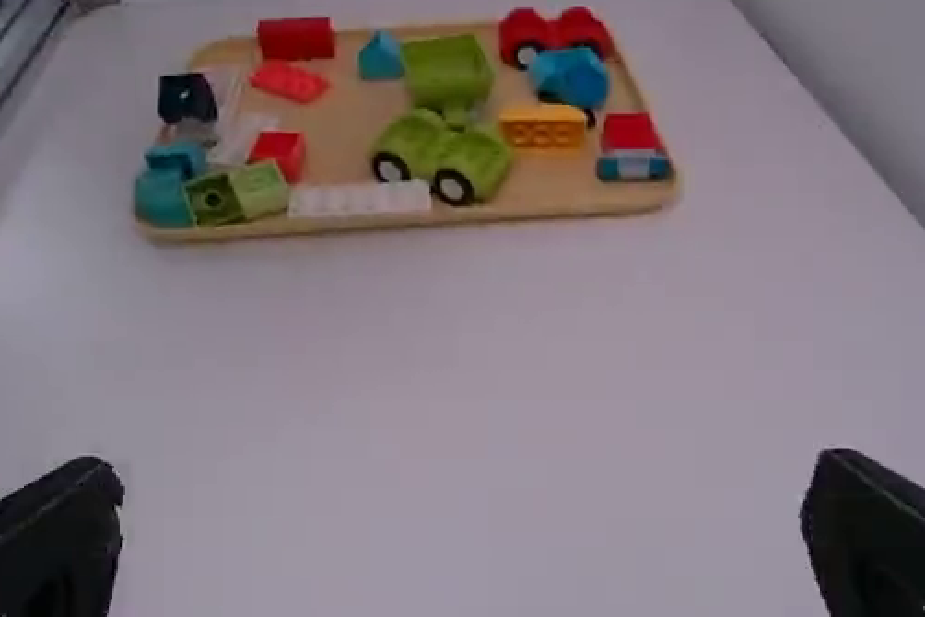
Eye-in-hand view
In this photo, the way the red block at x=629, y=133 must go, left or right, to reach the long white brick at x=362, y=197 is left.
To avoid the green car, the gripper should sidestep right.
